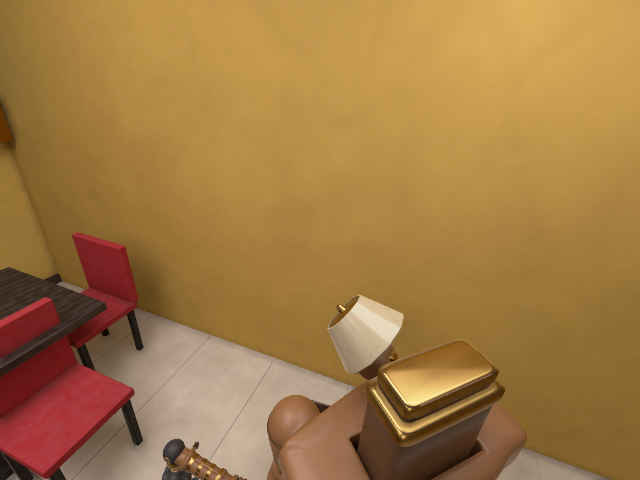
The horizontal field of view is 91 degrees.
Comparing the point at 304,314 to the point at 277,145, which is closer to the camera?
the point at 277,145

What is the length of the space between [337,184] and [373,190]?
19.5 cm

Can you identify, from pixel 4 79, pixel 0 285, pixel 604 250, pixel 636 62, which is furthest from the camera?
pixel 4 79

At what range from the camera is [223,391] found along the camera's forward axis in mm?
2168

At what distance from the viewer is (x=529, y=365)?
1.711 m

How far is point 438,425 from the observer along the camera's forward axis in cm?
59.7

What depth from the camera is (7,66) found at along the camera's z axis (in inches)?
85.33

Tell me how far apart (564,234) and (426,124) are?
783 mm

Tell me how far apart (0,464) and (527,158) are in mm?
2998

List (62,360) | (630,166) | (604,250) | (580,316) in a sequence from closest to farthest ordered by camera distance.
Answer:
(630,166)
(604,250)
(580,316)
(62,360)

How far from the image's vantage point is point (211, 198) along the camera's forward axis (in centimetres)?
201.3

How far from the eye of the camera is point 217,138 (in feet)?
5.951

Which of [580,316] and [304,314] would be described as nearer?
[580,316]

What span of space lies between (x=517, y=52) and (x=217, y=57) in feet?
4.486

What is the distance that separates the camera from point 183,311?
261.6 centimetres

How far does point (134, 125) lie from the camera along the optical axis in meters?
1.989

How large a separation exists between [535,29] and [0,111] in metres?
3.387

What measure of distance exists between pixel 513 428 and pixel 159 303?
2655mm

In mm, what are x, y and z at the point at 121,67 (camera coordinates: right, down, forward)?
(-1169, -1016, 1845)

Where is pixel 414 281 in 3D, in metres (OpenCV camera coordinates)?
(0.527, 0.231, 1.747)

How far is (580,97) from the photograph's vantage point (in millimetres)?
1183

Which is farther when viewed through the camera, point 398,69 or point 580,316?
point 580,316

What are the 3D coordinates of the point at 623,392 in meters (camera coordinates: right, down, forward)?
(1.540, 0.774, 1.590)
